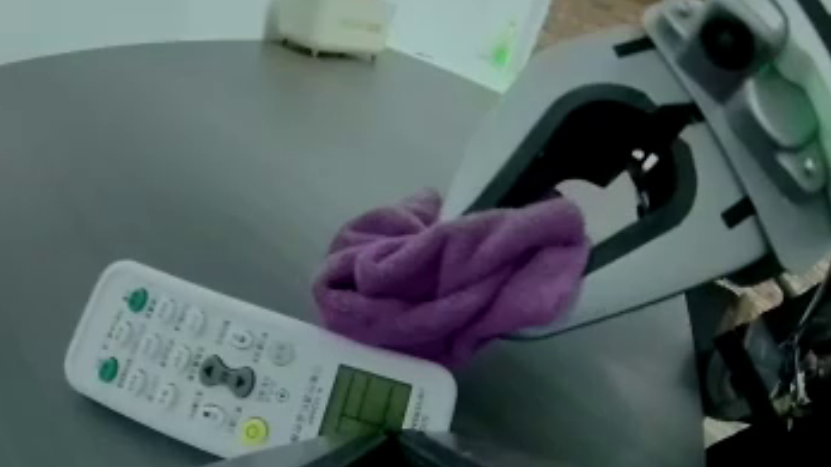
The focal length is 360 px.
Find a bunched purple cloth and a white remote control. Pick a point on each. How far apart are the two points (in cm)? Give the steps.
Bunched purple cloth: pixel (449, 276), depth ≈ 10.3 cm
White remote control: pixel (240, 362), depth ≈ 10.6 cm
Offset in the image plane ≈ 7.0 cm
Depth offset = 10.6 − 10.3 = 0.3 cm
Straight-line distance = √(offset in the image plane² + depth offset²) = √(7.0² + 0.3²) = 7.0 cm
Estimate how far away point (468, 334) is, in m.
0.11
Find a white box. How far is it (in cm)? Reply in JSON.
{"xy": [326, 15], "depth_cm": 56.9}
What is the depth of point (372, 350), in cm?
11.4
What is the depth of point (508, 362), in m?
0.17
